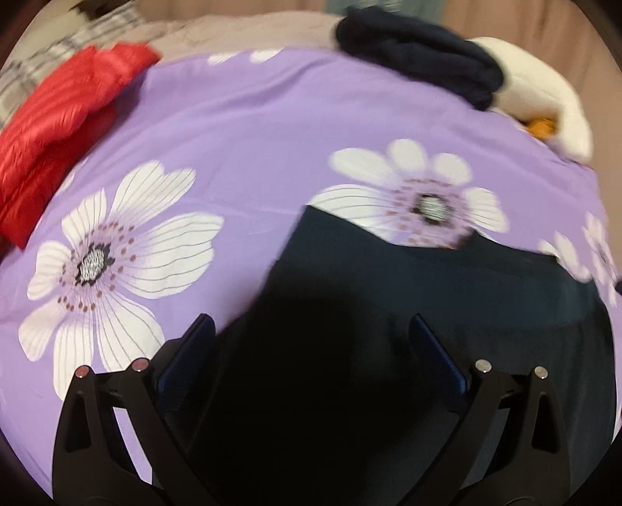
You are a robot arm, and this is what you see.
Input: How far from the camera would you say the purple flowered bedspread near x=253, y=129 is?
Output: 0.258 meters
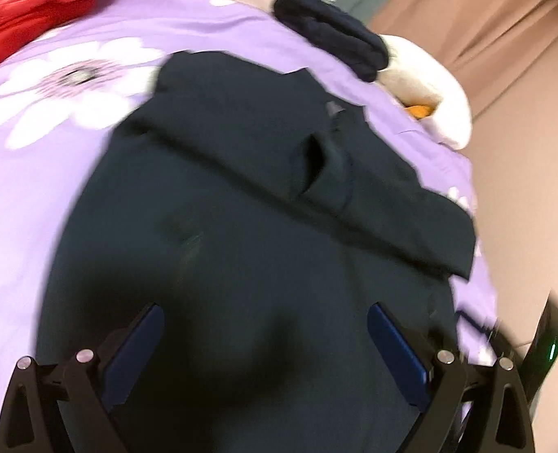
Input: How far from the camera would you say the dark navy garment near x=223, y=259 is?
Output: 0.185 meters
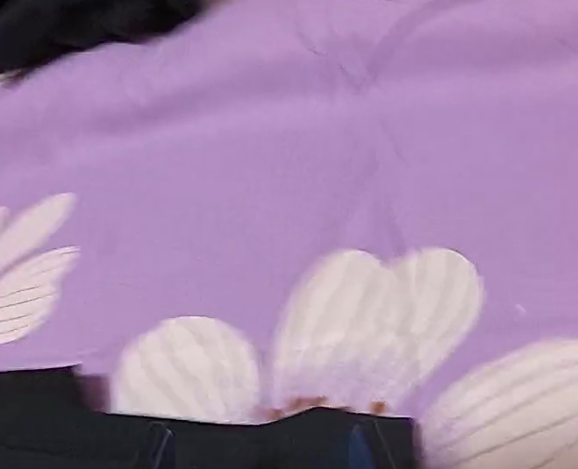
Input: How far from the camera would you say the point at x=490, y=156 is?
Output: 0.270 meters
